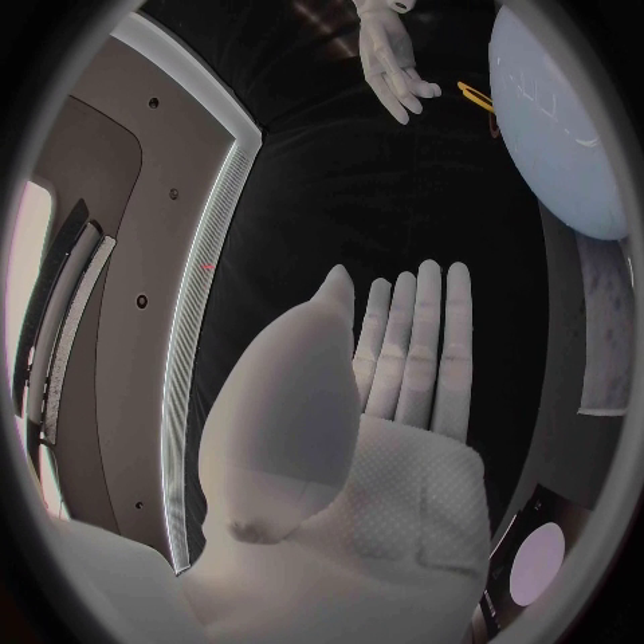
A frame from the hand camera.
In this image, the depth of the point at (462, 240) is roughly 511 millimeters.
Of the point at (167, 332) and the point at (404, 137), the camera is farther from the point at (167, 332).
The point at (361, 250) lies at roughly 693 millimeters from the camera.
Taking depth into account, the point at (404, 137) and the point at (167, 332) are 1657 millimeters apart.
The distance separating the point at (295, 175) and the point at (177, 391) is roughly 1437 millimeters.
In camera coordinates, the point at (177, 391) has a depth of 1059 millimeters.
Measured from the camera, the point at (295, 175) is 959 millimeters away.
